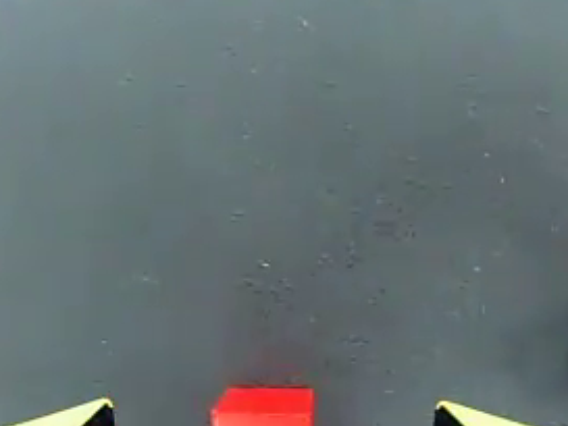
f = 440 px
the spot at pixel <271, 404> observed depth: 5.1 in
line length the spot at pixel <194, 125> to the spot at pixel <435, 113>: 3.6 in
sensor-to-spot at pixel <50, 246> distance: 6.4 in
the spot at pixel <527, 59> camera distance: 6.1 in
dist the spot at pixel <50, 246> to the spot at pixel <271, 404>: 4.3 in
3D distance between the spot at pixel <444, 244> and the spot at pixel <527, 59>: 3.5 in
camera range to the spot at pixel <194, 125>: 6.4 in
